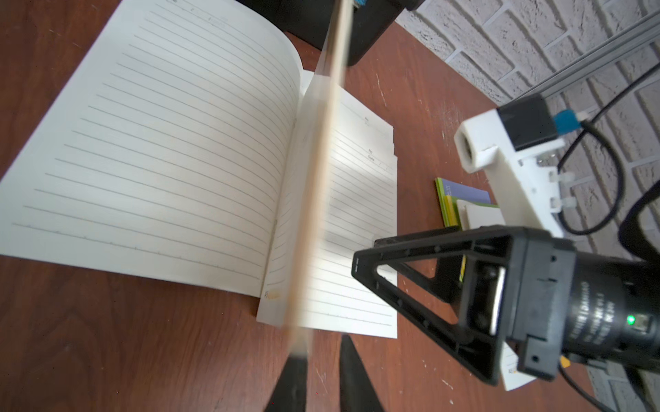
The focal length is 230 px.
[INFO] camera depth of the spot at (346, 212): 9.1in
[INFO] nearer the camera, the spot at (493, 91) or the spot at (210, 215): the spot at (210, 215)
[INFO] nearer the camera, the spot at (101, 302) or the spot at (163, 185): the spot at (101, 302)
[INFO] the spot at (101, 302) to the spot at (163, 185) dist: 2.8in
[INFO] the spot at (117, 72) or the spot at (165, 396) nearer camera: the spot at (165, 396)
